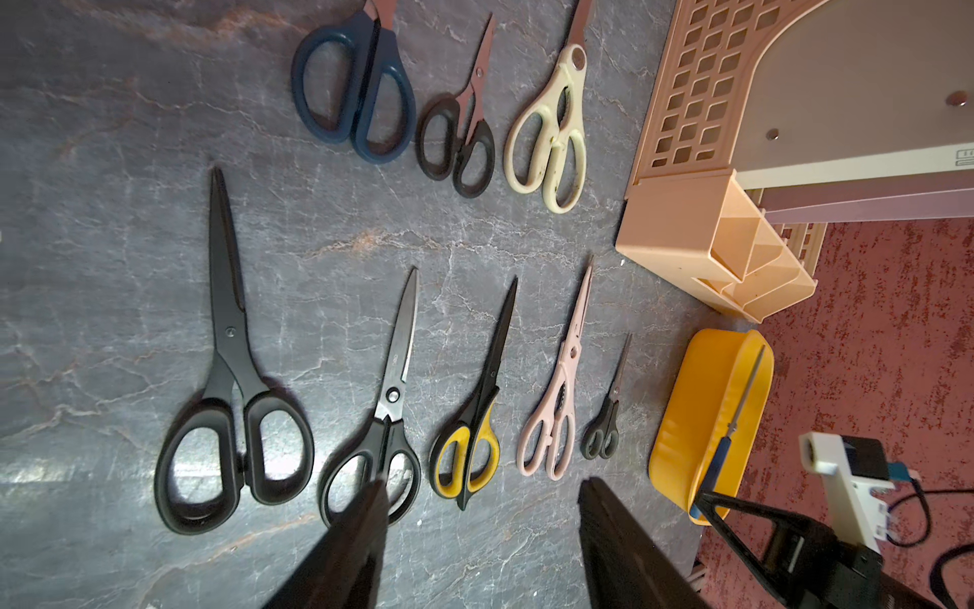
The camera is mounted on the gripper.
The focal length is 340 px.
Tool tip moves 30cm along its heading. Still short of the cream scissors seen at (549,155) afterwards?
No

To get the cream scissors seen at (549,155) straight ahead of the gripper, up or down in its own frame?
Up

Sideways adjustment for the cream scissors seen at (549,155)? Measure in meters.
Right: 0.053m

